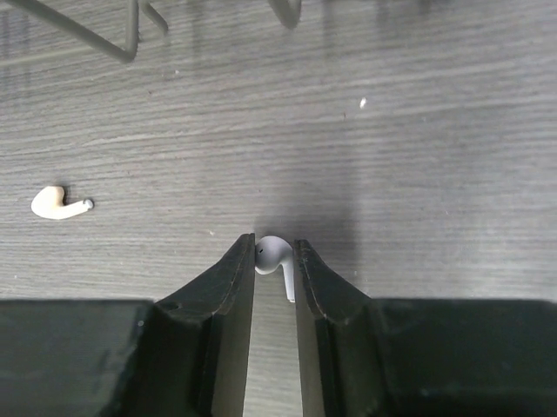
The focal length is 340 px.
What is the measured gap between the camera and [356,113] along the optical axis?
145 mm

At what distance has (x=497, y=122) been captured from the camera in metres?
0.13

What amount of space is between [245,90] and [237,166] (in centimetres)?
3.5

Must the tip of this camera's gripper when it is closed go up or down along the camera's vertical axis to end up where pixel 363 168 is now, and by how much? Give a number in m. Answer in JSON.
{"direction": "up", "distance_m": 0.035}

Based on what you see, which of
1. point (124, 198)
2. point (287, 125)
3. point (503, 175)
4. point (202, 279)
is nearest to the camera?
point (202, 279)

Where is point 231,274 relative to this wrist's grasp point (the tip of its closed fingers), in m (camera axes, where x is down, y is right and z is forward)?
(0.002, -0.011, -0.050)

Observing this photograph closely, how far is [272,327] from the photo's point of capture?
0.516ft

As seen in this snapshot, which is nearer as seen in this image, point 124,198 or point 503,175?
point 503,175

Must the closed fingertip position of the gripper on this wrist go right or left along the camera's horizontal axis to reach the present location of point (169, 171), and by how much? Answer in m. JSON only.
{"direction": "left", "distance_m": 0.053}

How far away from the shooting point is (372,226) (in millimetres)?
144

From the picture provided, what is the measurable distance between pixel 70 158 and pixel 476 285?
0.686 feet

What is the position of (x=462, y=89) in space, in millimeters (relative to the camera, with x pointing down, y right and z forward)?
(-47, 73, 134)

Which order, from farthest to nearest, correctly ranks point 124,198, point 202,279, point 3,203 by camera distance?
point 3,203
point 124,198
point 202,279

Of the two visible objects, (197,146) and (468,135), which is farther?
(197,146)

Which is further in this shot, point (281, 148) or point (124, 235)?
point (124, 235)

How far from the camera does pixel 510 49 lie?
12.9 cm

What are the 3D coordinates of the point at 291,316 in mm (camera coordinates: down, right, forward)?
(49, 6, 155)

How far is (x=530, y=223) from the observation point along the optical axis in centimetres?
12.8

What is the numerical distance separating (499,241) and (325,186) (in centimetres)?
7.2

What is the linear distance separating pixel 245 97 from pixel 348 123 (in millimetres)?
49

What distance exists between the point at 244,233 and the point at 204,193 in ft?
0.09

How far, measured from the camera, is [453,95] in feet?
0.44

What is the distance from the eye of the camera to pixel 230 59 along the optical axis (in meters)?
0.16

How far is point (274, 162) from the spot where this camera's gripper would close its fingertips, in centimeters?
3.9

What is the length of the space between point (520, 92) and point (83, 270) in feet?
0.73

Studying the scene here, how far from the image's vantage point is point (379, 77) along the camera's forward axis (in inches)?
5.61

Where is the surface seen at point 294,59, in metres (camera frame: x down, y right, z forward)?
(-0.067, 0.007, 0.152)
